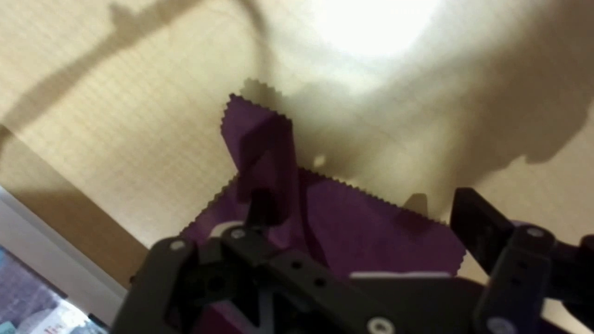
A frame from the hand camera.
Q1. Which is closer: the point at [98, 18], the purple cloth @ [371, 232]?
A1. the point at [98, 18]

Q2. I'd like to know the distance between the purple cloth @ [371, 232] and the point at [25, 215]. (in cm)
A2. 16.2 centimetres

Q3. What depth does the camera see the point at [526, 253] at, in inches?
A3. 3.8 inches

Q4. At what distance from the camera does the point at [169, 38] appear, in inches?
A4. 6.0 inches

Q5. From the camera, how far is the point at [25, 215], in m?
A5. 0.151 metres

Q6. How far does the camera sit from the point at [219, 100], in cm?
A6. 15.9 centimetres

